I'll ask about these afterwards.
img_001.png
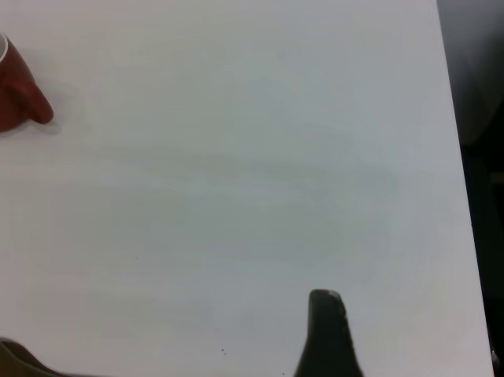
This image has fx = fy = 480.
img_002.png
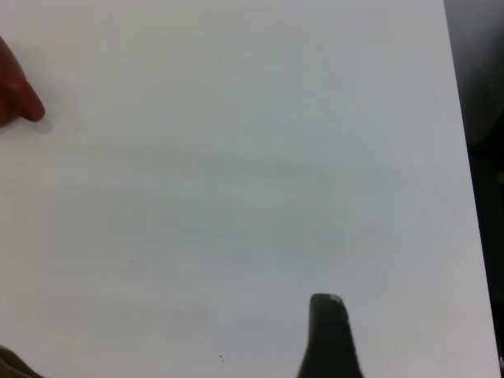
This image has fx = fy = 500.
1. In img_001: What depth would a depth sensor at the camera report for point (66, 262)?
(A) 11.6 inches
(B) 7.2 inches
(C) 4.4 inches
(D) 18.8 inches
(D) 18.8 inches
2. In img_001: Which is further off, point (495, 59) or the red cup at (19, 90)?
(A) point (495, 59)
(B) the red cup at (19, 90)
(A) point (495, 59)
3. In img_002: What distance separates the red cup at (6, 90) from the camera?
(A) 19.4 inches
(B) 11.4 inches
(A) 19.4 inches
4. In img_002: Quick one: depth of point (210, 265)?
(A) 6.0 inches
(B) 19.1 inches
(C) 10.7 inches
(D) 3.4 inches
(B) 19.1 inches
